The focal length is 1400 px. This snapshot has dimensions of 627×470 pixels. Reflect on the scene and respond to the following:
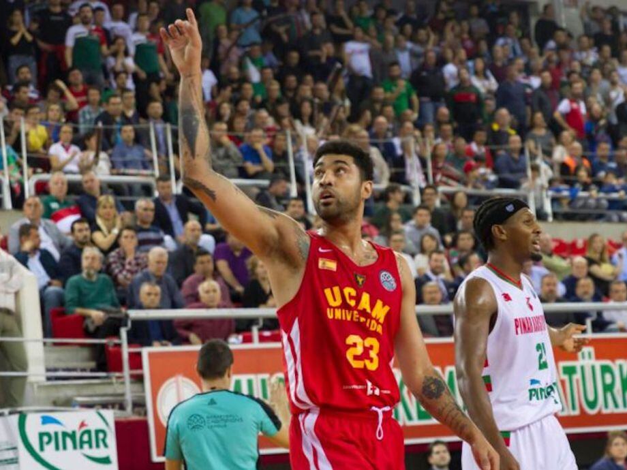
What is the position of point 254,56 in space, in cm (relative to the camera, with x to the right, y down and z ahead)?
(-87, -263, 2064)

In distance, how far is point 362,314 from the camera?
233 inches

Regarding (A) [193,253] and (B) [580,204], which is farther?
(B) [580,204]

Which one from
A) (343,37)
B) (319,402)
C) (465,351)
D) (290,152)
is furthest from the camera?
(343,37)

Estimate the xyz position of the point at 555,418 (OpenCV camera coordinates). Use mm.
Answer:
(1314, 997, 7598)

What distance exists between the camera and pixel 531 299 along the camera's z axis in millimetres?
7662

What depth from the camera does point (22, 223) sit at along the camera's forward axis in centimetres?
1397

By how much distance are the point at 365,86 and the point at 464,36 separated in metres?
3.53

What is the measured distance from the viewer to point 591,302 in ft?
50.1

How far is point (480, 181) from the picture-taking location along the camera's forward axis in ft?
65.3

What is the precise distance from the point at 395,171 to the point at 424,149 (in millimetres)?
689

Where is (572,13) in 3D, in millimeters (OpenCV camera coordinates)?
(5010, -4286, 27050)

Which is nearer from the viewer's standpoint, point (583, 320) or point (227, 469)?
point (227, 469)

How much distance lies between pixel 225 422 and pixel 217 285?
5308 millimetres

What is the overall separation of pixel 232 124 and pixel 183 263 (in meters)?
4.51

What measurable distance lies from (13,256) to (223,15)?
8.66 meters

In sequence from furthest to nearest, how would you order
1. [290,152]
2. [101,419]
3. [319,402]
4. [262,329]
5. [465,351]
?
1. [290,152]
2. [262,329]
3. [101,419]
4. [465,351]
5. [319,402]

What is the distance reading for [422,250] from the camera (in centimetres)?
1661

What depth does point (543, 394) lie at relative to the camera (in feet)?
24.7

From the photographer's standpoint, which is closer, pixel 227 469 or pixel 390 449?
pixel 390 449

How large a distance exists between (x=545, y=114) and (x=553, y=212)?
2.80 metres

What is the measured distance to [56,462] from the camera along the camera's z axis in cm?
1127

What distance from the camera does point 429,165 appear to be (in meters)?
19.5
